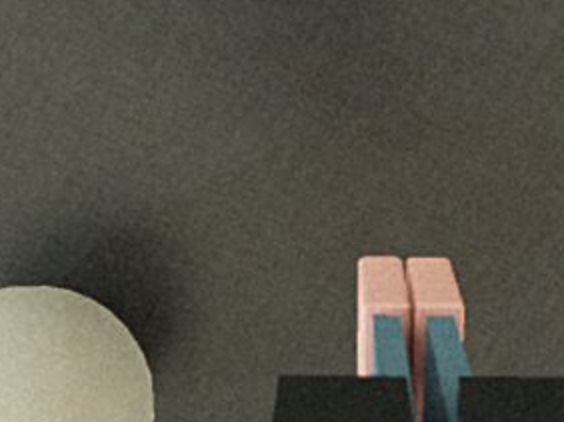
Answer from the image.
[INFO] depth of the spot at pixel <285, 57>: 202mm
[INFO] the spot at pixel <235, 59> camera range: 202mm
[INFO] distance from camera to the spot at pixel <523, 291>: 223mm
